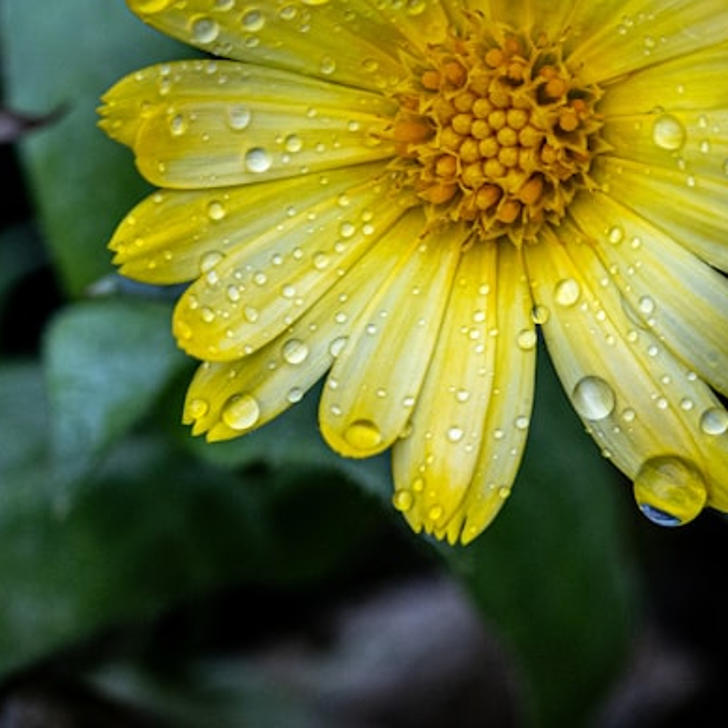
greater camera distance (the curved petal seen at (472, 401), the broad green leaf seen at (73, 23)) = The broad green leaf
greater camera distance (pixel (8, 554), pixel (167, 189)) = Pixel (8, 554)
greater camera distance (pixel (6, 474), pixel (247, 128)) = Pixel (6, 474)
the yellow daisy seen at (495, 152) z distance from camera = 180 millimeters
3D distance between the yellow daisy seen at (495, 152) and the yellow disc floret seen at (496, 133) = 2 millimeters
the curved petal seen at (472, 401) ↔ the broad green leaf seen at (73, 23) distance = 56 millimeters
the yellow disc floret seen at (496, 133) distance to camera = 181 millimeters
